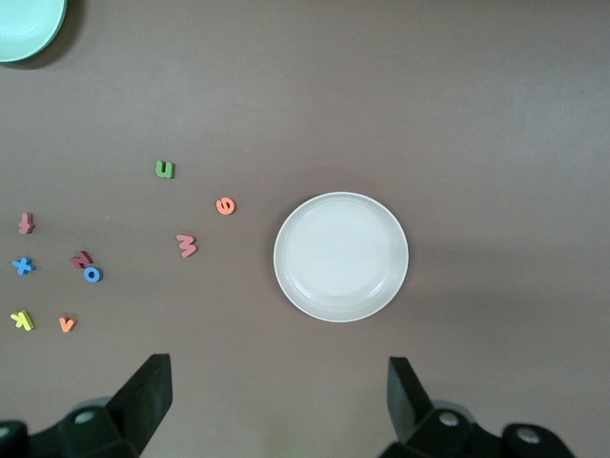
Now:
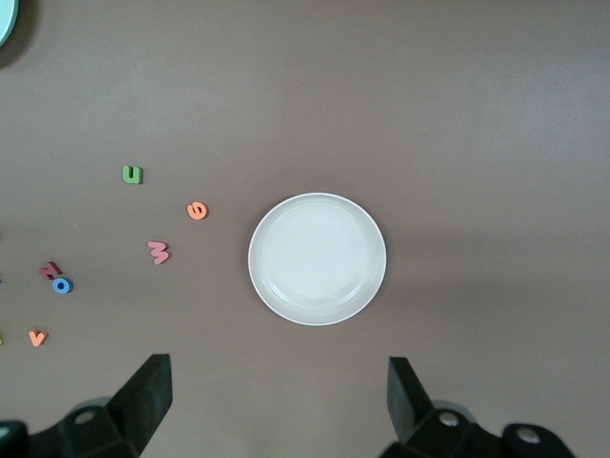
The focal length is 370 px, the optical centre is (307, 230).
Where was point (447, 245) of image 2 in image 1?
[468, 248]
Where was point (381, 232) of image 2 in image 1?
[404, 232]
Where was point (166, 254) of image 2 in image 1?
[193, 247]
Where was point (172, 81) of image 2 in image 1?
[207, 80]
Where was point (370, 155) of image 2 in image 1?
[396, 156]
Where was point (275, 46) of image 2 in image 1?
[308, 49]
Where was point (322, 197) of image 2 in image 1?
[348, 197]
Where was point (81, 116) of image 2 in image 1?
[119, 112]
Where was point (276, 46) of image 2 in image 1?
[309, 49]
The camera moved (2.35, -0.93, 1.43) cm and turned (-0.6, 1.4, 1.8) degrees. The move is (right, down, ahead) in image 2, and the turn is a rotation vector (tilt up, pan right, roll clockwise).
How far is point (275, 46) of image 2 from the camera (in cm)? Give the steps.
Match in image 1: (308, 49)
Lens distortion: small
With the camera's turn undone = (308, 49) rotated by (0.6, -1.4, -1.8) degrees = (293, 44)
Shift in x = 293 - 275 = 18 px
Pixels from centre = 293 - 307 = -14 px
Depth = (focal length * move right - pixels from centre * move ahead) / shift = (370 * 2.35 - (-14) * 1.43) / 18 = (869.5 - (-20.02)) / 18 = 889.52 / 18 = 49.4 cm
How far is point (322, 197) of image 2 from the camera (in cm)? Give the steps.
Match in image 1: (348, 197)
Lens distortion: small
With the camera's turn undone = (348, 197) rotated by (0.6, -1.4, -1.8) degrees = (338, 192)
Shift in x = 338 - 322 = 16 px
Pixels from centre = 338 - 307 = 31 px
Depth = (focal length * move right - pixels from centre * move ahead) / shift = (370 * 2.35 - 31 * 1.43) / 16 = (869.5 - 44.33) / 16 = 825.17 / 16 = 51.6 cm
